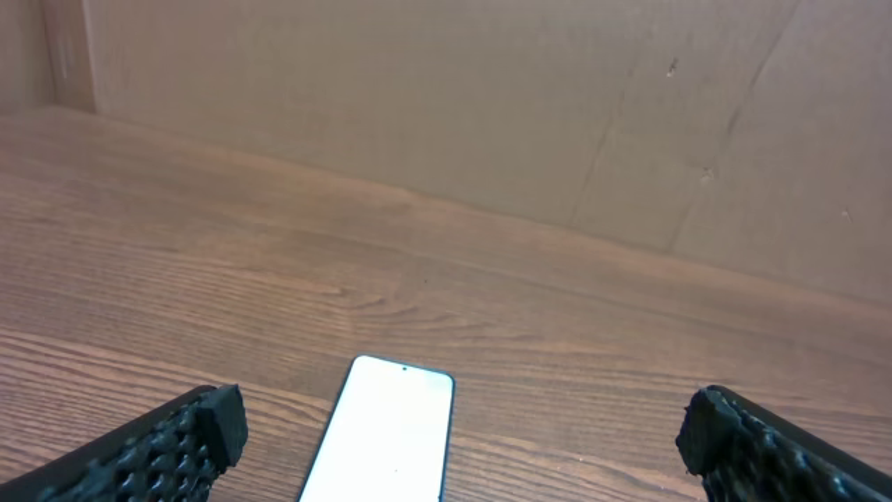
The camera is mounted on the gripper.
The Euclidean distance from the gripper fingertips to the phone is 190mm.
